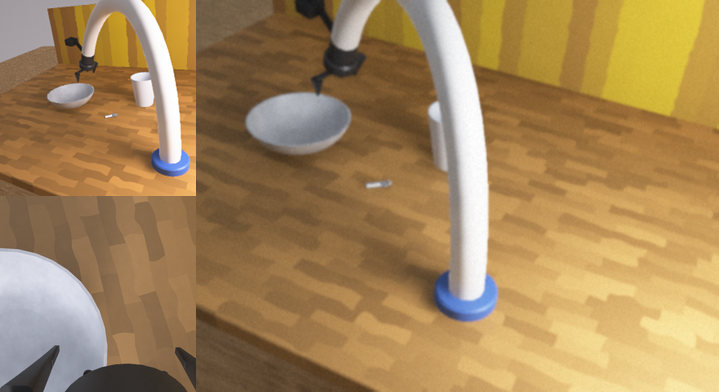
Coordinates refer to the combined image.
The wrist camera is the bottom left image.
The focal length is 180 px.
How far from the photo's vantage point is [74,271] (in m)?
0.223

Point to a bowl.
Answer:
[1, 326]

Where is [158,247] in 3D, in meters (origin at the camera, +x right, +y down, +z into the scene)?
(0.080, -0.062, 0.233)

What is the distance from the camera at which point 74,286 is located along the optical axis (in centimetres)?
17.8

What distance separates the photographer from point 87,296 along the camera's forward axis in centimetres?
17.0

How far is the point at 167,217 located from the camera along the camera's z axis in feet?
0.784

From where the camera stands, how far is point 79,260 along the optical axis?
8.85 inches

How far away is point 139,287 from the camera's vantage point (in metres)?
0.226

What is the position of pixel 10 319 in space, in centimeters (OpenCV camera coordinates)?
(-9.9, 2.9, 20.8)

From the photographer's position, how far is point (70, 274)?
17.1 centimetres

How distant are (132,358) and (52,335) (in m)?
0.099

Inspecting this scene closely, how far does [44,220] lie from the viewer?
0.228 metres
